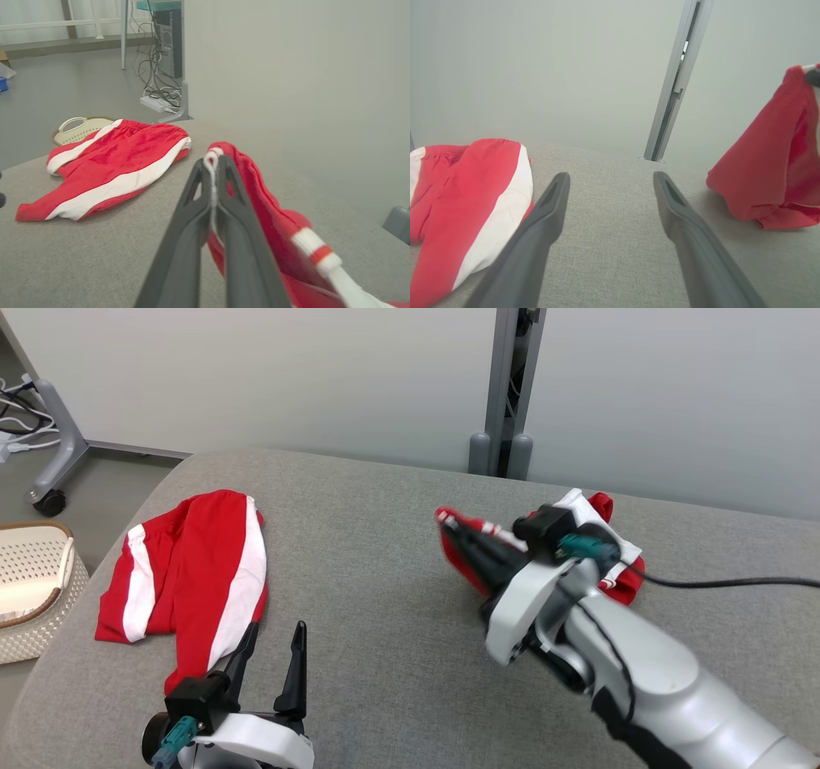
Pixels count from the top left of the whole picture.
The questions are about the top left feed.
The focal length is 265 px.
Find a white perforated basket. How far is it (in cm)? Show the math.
Pixel: (77, 128)
Opposite edges: (52, 140), (101, 116)
Size in the image = sqrt((101 - 52)**2 + (140 - 116)**2) = 55 px
Actual size ~ 20.1 cm
Distance = focal length * actual size / size in the image = 265 * 20.1 / 55 = 96.8 cm
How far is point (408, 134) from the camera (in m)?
0.523
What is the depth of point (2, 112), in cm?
136.3
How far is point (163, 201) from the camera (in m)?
0.372
